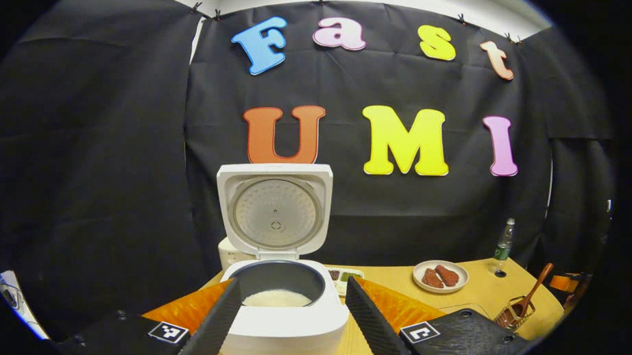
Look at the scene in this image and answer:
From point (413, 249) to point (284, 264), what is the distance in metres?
0.538

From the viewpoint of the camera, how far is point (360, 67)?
0.731 m

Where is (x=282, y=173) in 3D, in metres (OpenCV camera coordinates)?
(-0.062, -0.008, 0.397)

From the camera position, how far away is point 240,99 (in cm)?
76.4

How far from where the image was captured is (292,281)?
16.76 inches

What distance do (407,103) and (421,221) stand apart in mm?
491

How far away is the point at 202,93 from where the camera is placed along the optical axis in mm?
745

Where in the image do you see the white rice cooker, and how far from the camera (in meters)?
(284, 330), 0.203 meters

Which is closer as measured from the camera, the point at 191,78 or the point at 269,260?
the point at 269,260

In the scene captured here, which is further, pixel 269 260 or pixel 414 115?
pixel 414 115

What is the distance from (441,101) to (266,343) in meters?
0.933

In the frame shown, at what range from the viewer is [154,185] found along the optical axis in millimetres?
605

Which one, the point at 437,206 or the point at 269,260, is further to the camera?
the point at 437,206

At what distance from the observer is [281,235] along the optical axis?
0.459m

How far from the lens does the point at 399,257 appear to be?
738 millimetres

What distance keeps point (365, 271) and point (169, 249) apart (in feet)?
2.293

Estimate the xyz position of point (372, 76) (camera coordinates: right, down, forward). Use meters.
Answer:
(0.219, -0.434, 0.729)

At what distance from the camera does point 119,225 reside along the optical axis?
18.29 inches
